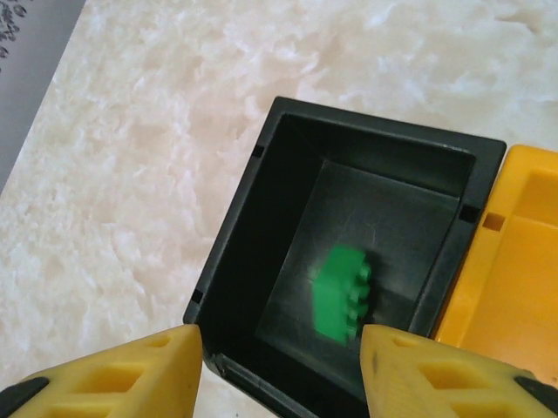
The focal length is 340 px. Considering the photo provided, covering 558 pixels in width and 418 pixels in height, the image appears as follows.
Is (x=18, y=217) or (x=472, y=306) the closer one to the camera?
(x=472, y=306)

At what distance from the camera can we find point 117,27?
16.40 inches

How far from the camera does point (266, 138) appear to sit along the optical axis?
0.641 feet

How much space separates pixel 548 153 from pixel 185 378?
155 mm

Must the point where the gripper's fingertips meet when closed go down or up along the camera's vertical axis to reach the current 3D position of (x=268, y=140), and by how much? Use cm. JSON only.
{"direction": "up", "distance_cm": 7.6}

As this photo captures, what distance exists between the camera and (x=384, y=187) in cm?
23.8

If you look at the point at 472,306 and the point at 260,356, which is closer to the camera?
the point at 472,306

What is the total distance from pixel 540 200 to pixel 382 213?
9.0 centimetres

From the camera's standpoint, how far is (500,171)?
14.7 cm

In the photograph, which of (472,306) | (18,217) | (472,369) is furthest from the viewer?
(18,217)

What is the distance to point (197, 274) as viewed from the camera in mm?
293

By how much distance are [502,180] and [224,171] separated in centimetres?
21.5

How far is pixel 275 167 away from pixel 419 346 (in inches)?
5.75

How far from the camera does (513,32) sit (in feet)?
0.737

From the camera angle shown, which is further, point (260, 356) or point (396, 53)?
point (396, 53)

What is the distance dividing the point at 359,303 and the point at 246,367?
8.1cm

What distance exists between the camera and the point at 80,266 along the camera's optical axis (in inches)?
14.03

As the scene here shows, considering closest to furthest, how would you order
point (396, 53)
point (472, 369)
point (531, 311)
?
point (472, 369) < point (531, 311) < point (396, 53)

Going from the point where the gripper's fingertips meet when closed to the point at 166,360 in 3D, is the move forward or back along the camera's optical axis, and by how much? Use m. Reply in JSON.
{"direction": "back", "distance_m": 0.024}

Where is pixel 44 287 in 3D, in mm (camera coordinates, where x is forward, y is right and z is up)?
(375, -260, -83)

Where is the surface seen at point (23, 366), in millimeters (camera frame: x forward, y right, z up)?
(363, -274, -164)

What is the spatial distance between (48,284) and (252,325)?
26.4 cm

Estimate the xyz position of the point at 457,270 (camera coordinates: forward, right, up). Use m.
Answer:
(0.142, 0.074, -0.024)

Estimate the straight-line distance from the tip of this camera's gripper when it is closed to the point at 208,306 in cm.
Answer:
11.3

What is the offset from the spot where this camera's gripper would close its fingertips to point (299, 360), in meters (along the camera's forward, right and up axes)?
(0.146, 0.014, -0.068)

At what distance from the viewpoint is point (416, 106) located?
0.243 m

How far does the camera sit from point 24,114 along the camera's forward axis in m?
0.486
